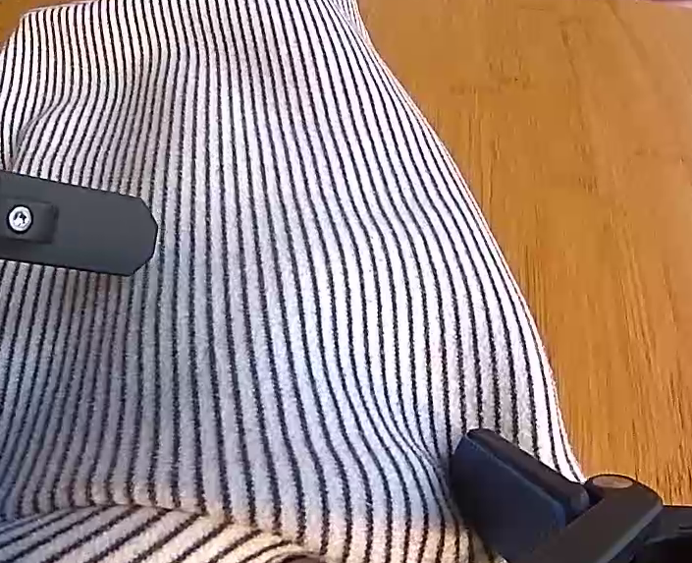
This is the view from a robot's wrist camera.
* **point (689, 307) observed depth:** 22.1 cm.
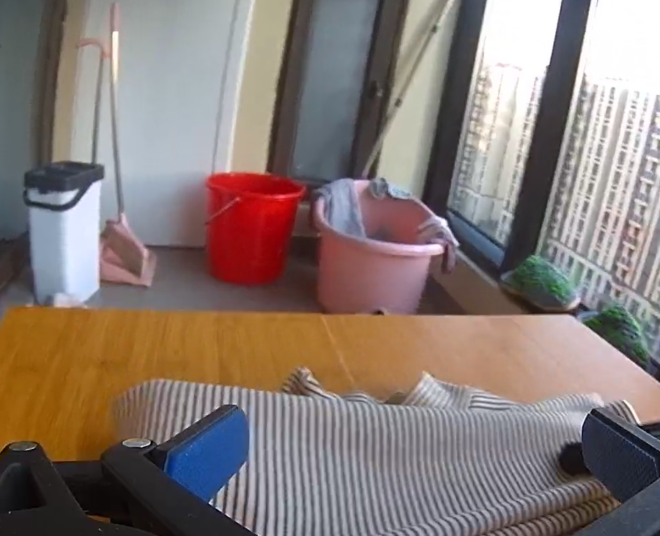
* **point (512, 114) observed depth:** 159.3 cm.
